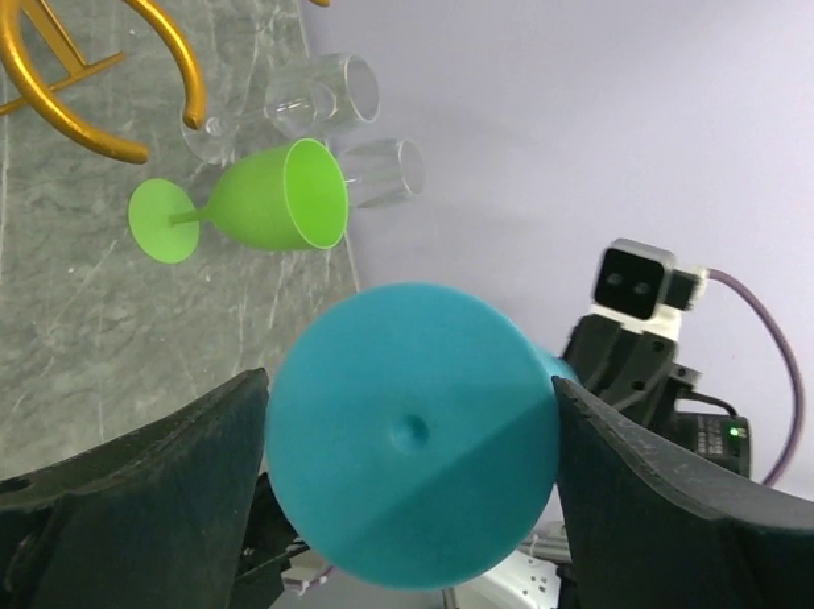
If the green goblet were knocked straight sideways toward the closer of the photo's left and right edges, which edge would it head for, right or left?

left

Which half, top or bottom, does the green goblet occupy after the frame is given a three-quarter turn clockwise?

bottom

